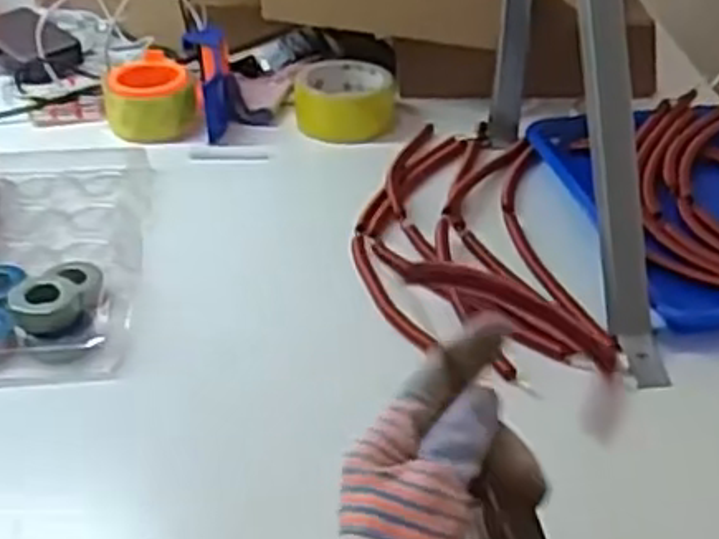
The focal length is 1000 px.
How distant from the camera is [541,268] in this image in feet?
2.51

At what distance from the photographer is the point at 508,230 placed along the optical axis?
0.82 meters

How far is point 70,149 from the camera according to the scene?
37.04 inches

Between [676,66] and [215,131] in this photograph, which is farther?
[676,66]

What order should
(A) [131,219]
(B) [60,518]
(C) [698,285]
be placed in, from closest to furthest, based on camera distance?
1. (C) [698,285]
2. (A) [131,219]
3. (B) [60,518]

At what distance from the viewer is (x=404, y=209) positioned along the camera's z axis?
0.84m

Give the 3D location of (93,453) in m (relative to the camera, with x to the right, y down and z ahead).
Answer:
(-0.249, 0.172, 0.936)

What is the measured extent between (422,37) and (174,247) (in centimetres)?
33.2

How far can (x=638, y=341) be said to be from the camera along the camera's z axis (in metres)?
0.69

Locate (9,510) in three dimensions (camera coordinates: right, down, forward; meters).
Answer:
(-0.308, 0.212, 0.882)

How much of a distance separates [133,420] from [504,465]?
599 mm

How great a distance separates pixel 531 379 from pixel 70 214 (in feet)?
1.37

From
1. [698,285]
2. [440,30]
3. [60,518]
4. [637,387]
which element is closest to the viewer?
[637,387]

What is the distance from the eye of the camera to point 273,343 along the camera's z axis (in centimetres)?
98.0

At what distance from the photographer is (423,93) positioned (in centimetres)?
107.5

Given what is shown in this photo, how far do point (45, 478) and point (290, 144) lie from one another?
382 mm

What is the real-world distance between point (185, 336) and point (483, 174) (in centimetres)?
31.7

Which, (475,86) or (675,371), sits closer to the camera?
(675,371)

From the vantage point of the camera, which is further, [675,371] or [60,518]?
[60,518]

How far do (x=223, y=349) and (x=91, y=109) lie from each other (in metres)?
0.28

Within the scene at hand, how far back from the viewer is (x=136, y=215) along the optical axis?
83.6cm

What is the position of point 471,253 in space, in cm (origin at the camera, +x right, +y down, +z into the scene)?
(8.8, -1.2, 78.6)

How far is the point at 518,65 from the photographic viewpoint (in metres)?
0.91
